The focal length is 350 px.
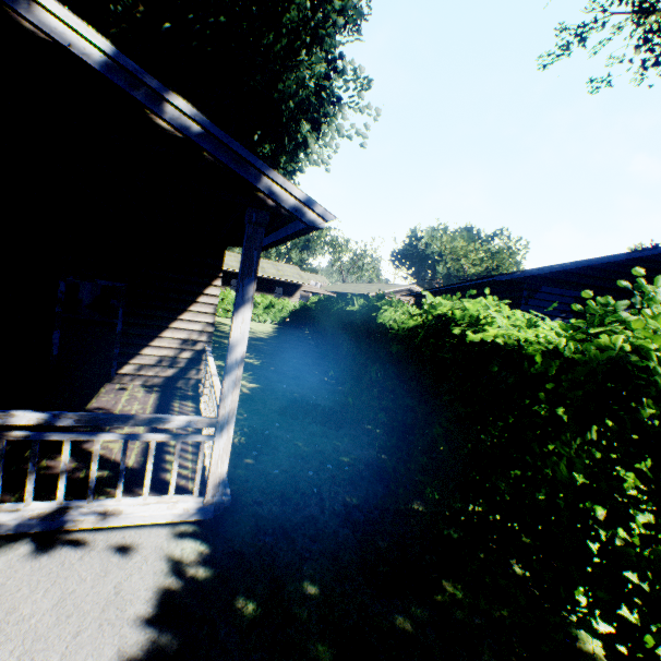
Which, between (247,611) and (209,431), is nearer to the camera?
(247,611)

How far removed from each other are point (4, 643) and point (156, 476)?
7.04ft

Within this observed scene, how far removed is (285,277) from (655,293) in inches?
1535

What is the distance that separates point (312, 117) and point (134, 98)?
11623 millimetres

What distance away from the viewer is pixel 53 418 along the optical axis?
3.44 meters

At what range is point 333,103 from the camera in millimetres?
12500

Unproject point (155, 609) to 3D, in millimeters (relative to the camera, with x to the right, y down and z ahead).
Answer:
(-1446, 2295, 2920)

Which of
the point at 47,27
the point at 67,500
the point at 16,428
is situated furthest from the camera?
the point at 16,428

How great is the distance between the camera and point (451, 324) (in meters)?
4.39

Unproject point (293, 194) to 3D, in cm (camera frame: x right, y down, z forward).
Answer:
(-35, -132, 335)

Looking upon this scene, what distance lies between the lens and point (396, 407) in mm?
5867

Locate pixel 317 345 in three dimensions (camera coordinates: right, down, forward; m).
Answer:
(-0.69, 0.77, 19.03)

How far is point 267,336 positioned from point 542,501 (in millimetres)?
20311

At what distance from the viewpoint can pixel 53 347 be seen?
7.46 meters

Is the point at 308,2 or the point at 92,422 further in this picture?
the point at 308,2

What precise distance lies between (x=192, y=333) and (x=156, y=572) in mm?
5878

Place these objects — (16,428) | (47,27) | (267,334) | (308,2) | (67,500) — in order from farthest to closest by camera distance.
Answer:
(267,334) > (308,2) > (16,428) > (67,500) > (47,27)

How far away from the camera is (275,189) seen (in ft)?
11.0

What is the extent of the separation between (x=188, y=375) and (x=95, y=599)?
5949mm

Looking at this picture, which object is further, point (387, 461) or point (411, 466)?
point (387, 461)

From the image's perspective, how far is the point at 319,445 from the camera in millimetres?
6738

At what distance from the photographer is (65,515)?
3.53 meters

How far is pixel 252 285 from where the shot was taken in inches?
155
